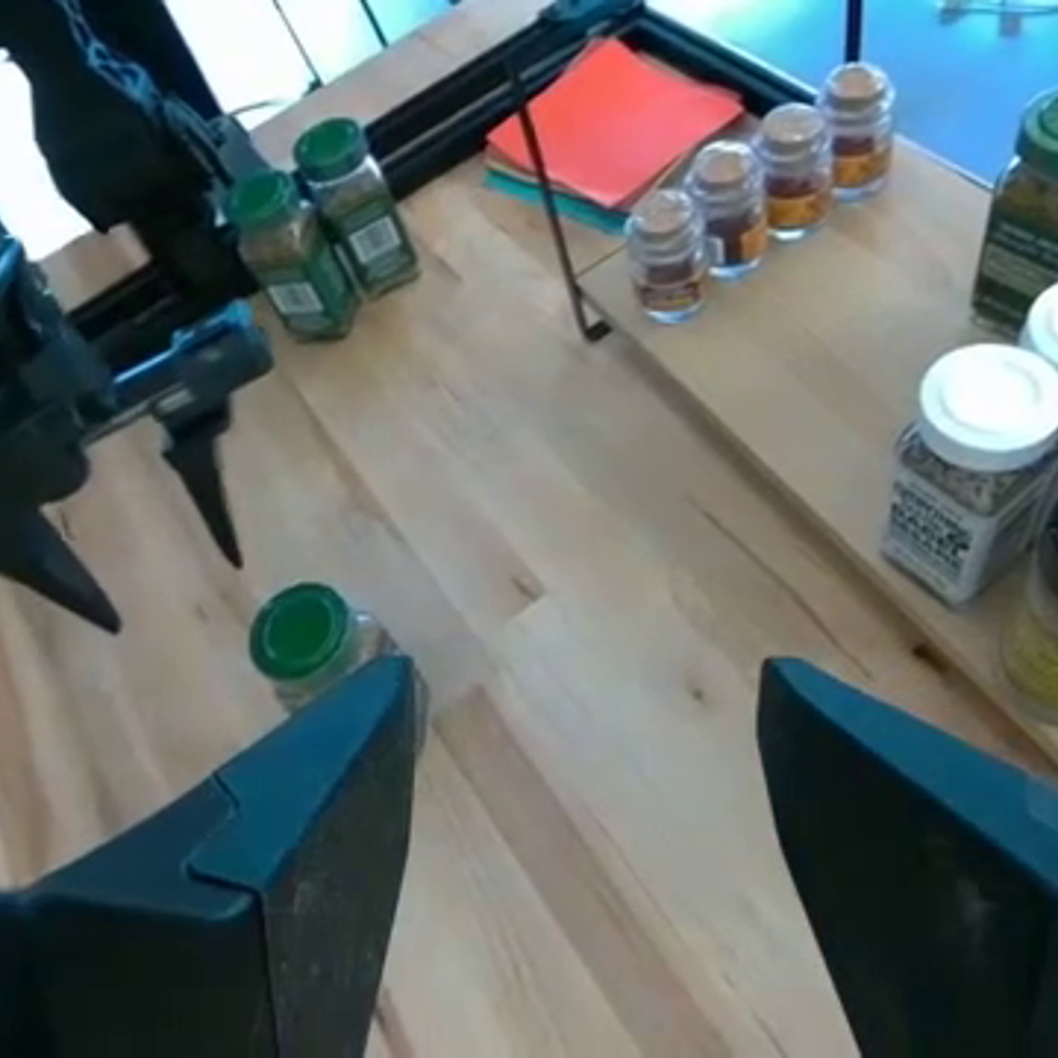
the taller green-lidded jar at x=339, y=166 width, estimated: 44 mm
the taller green-lidded jar at x=339, y=166 real-world length: 110 mm
